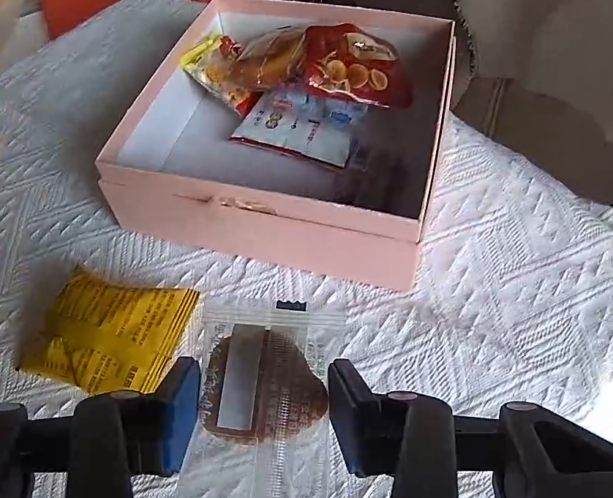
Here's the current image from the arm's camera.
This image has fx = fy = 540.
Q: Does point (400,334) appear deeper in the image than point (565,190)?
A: Nope.
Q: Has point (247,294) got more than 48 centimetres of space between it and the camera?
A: Nope.
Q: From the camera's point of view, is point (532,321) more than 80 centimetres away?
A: Nope.
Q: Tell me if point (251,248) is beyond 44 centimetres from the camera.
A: Nope.
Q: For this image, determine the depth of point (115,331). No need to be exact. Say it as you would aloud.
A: Twenty-nine centimetres.
